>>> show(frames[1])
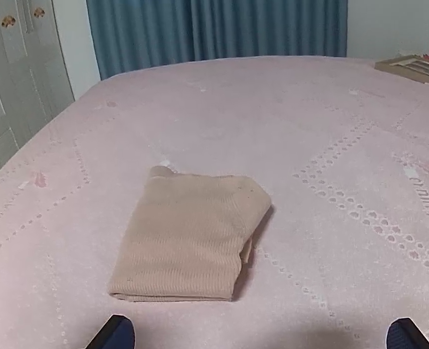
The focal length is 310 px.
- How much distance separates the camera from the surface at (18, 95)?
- 183.7 centimeters
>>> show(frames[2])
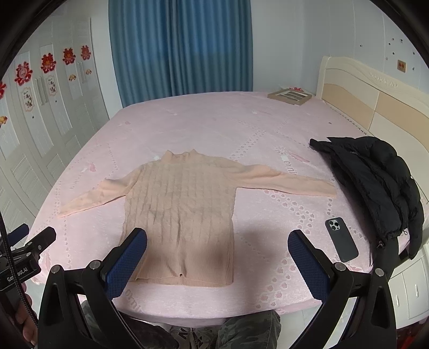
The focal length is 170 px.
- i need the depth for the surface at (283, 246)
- 37.6 centimeters
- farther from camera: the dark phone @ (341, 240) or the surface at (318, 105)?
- the surface at (318, 105)
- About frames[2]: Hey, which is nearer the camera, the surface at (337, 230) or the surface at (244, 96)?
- the surface at (337, 230)
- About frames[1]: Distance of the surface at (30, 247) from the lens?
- 53.8 centimeters
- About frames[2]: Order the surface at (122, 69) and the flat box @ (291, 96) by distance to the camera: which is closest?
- the flat box @ (291, 96)
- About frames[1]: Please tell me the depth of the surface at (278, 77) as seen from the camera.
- 120.6 centimeters
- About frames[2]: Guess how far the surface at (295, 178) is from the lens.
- 55.8 centimeters
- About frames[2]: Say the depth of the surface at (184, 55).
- 158.6 centimeters
